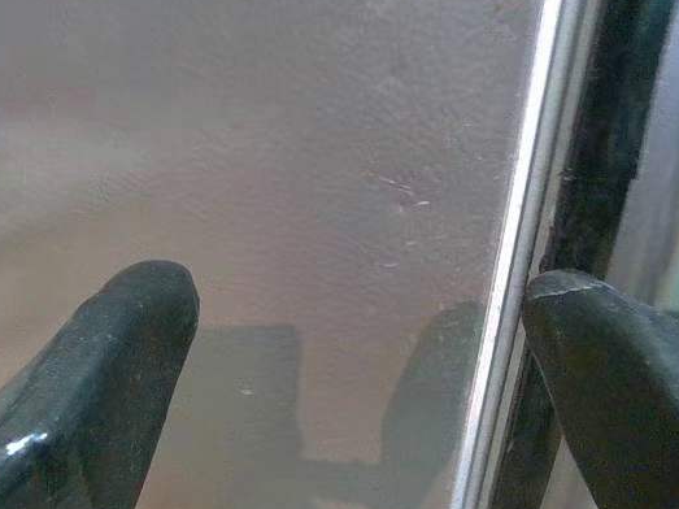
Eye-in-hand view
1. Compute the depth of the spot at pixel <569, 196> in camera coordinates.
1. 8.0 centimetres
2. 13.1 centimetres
2
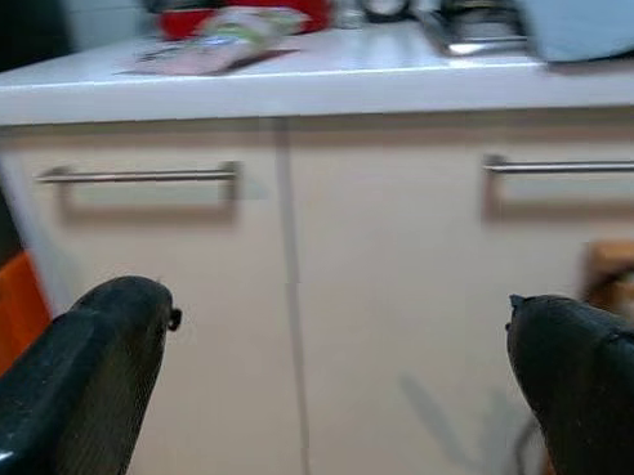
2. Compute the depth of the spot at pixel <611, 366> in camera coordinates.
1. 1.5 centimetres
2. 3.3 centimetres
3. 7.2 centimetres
3
